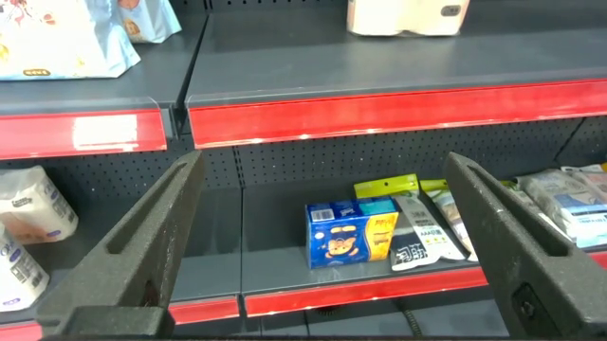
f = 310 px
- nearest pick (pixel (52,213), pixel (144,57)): pixel (144,57)
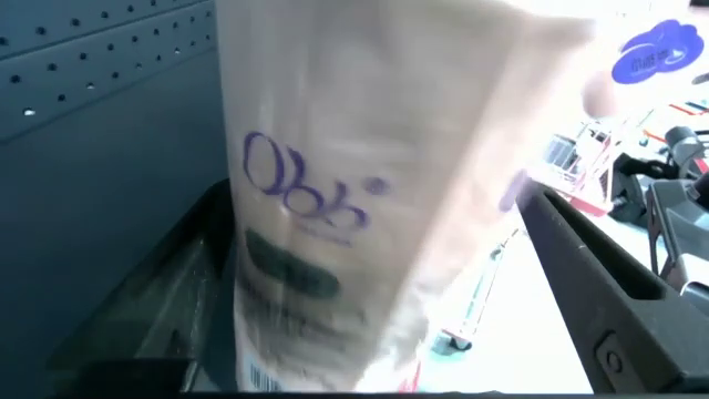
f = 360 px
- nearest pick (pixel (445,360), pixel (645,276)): pixel (645,276)
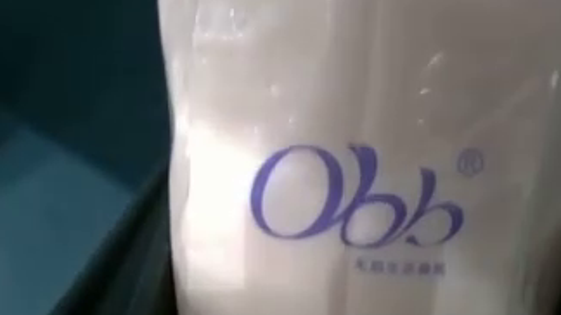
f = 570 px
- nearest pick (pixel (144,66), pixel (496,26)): pixel (496,26)
